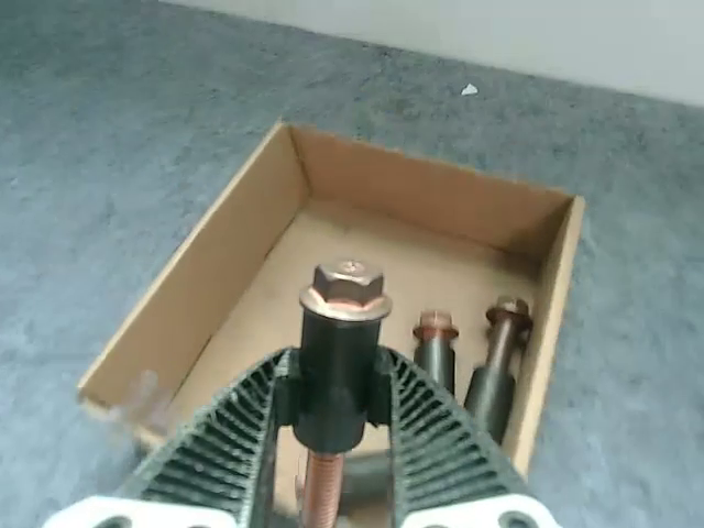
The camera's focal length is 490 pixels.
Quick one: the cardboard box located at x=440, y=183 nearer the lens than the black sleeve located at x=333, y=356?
no
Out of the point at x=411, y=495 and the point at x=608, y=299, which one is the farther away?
the point at x=608, y=299
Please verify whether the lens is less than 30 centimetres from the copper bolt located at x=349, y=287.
yes
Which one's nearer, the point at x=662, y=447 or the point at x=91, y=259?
the point at x=662, y=447
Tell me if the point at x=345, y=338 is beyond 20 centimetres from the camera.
no
